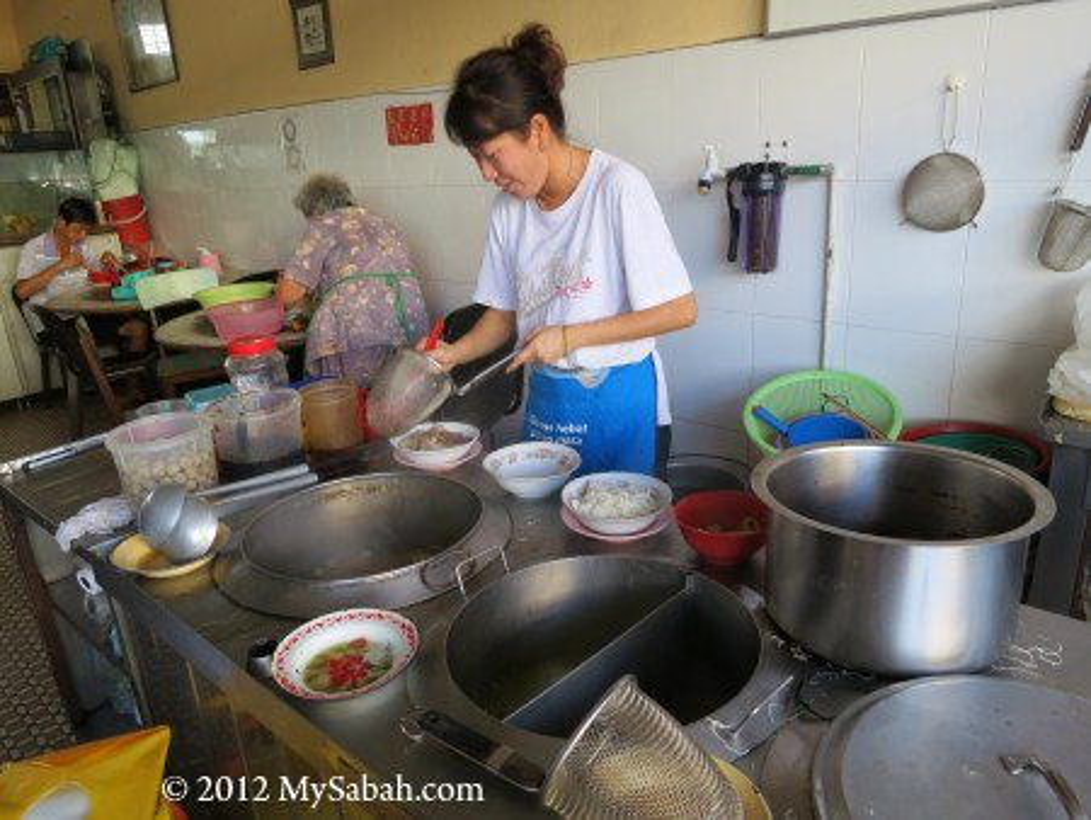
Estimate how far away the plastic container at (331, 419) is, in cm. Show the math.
Opposite edges: (331, 378), (331, 451)
Real span ≈ 16.3 cm
Span in pixels = 451 − 378 = 73 px
Focal length ≈ 790 px
Distance from the camera = focal length × real span / span in pixels = 790 × 16.3 / 73 = 176.4 cm
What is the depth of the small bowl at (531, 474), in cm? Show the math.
Opposite edges: (482, 462), (581, 462)
Real span ≈ 18.8 cm
Span in pixels = 581 − 482 = 99 px
Distance from the camera = focal length × real span / span in pixels = 790 × 18.8 / 99 = 150.0 cm
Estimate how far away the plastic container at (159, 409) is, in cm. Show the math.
Opposite edges: (128, 415), (189, 404)
Real span ≈ 13.9 cm
Span in pixels = √((189 − 128)² + (415 − 404)²) = 62 px
Distance from the camera = focal length × real span / span in pixels = 790 × 13.9 / 62 = 177.1 cm
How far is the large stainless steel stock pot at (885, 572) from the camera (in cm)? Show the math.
Opposite edges: (754, 495), (1052, 495)
Real span ≈ 32.6 cm
Span in pixels = 1052 − 754 = 298 px
Distance from the camera = focal length × real span / span in pixels = 790 × 32.6 / 298 = 86.4 cm
